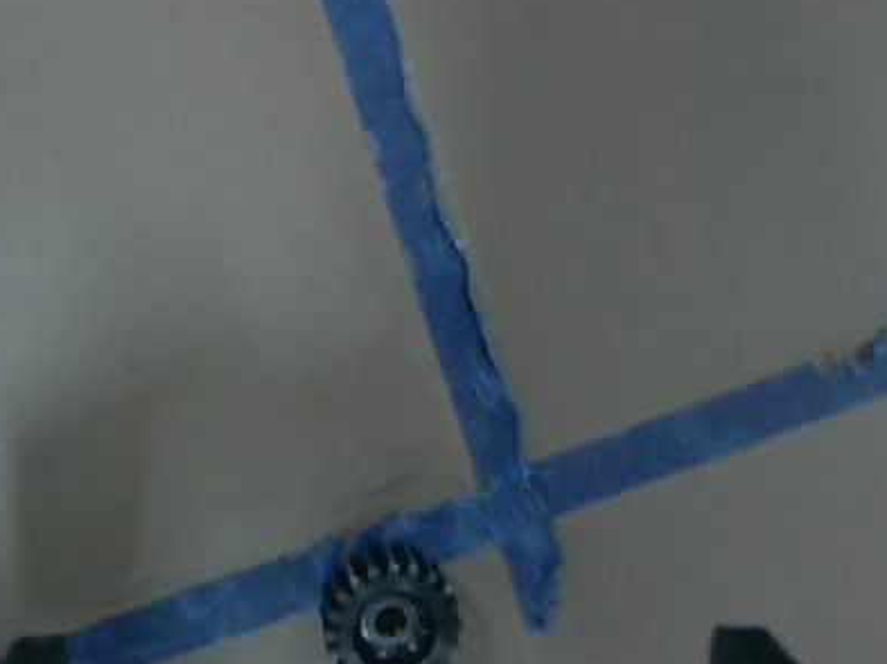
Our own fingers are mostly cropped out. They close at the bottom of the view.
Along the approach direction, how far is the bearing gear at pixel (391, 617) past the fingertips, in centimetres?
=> 1.0
